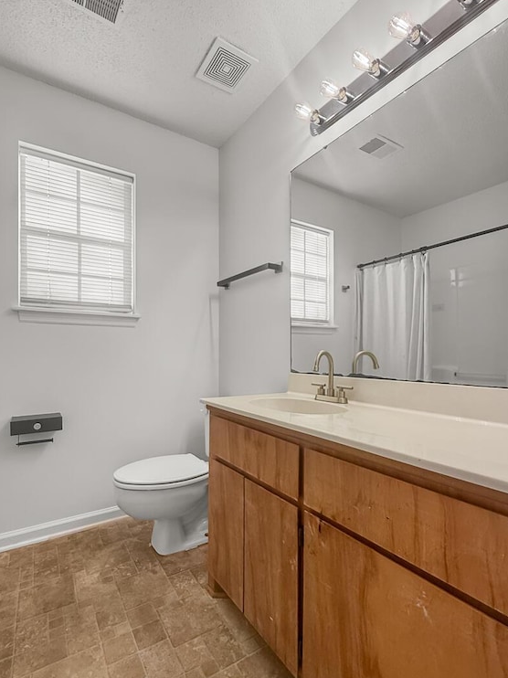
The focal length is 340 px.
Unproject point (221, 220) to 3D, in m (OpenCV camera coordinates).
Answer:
(-0.25, -0.87, 2.59)

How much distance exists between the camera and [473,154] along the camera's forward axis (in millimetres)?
1222

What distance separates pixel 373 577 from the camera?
754mm

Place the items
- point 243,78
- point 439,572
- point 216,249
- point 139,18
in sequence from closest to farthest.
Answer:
point 439,572 → point 139,18 → point 243,78 → point 216,249

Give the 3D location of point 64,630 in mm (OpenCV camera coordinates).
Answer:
(-721, 1110, 1215)

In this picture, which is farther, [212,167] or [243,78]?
[212,167]

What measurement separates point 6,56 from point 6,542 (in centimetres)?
255

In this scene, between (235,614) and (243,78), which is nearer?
(235,614)

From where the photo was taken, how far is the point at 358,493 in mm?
802

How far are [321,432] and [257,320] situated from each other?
1355mm

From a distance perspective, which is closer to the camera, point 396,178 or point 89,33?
point 396,178

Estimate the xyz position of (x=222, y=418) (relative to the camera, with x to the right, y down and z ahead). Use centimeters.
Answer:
(-13, 33, 138)

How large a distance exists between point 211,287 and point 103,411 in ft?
3.74

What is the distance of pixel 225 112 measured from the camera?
227cm

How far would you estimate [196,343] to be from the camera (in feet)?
8.09

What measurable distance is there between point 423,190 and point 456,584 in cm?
129

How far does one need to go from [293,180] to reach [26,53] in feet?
4.97

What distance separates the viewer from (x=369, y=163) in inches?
62.1

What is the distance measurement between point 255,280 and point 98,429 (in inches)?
52.9

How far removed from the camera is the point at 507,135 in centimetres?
114

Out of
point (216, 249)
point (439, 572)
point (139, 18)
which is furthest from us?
point (216, 249)

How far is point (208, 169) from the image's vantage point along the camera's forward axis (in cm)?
259

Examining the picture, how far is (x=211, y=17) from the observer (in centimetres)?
168
